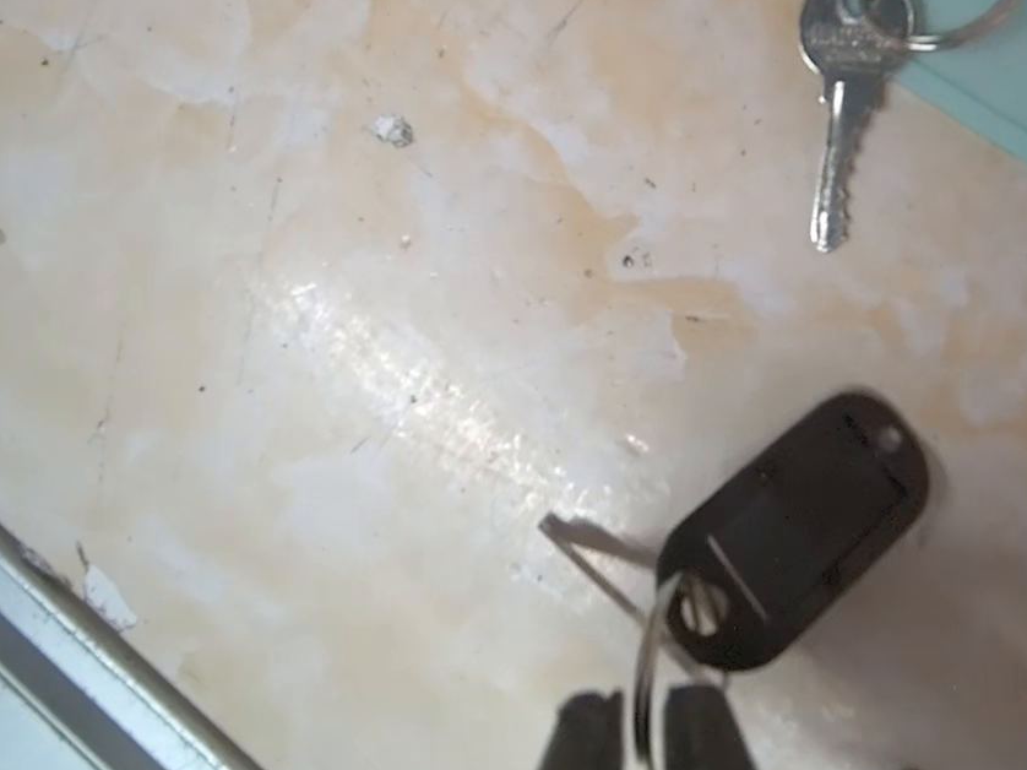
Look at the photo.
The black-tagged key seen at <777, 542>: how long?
I'd put the black-tagged key seen at <777, 542> at 4.9 centimetres.
